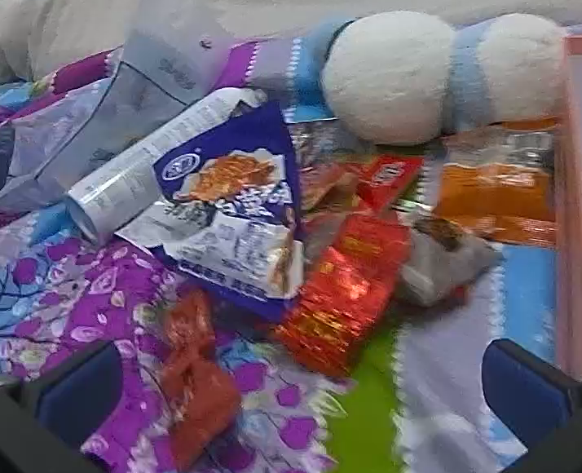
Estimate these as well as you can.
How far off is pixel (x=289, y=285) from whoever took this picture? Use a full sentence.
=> The distance from the camera to pixel (x=289, y=285) comes out to 16.2 inches.
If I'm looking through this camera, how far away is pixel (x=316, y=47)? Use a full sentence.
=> The range from the camera to pixel (x=316, y=47) is 22.5 inches.
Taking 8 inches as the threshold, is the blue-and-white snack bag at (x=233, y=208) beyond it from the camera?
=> Yes.
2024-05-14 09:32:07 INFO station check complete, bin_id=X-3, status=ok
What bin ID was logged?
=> The logged bin ID is X-3.
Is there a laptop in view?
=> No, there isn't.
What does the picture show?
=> Several snack packets, a white cylindrical can and a fluffy white item lie on a colourful patterned cloth, with dark gripper tips at the lower corners.
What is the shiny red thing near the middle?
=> A shiny red wrapped packet.
